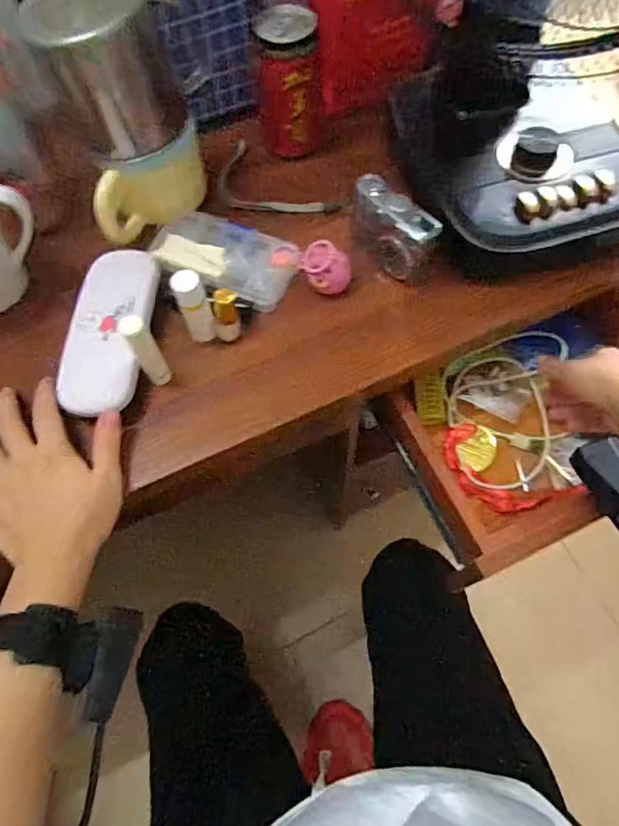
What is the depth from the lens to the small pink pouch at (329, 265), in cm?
46.2
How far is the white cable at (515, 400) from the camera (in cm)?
53.9
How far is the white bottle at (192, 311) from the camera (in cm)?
42.9
